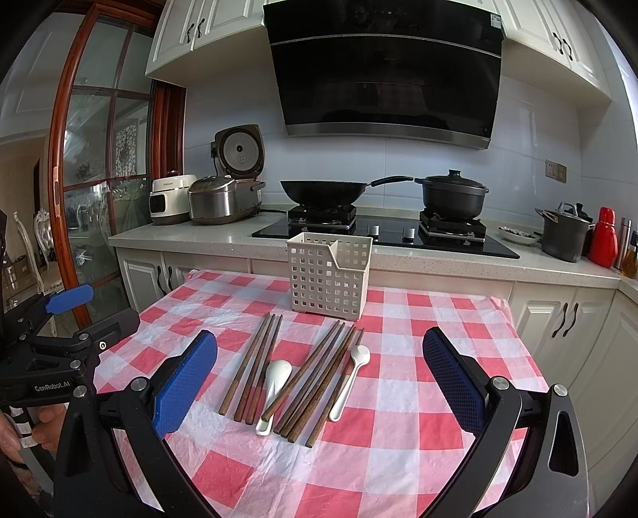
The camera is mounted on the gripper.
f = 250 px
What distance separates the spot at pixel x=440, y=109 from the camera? Its depth is about 29.7 inches.
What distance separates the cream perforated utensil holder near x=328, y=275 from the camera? Its depth is about 17.5 inches.
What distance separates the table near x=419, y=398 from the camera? Its depth is about 10.8 inches.
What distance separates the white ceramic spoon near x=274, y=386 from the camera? Its depth is about 11.5 inches.
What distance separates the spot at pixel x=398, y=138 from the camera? Its depth is about 38.4 inches.
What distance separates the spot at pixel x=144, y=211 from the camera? Its depth is about 50.2 inches.
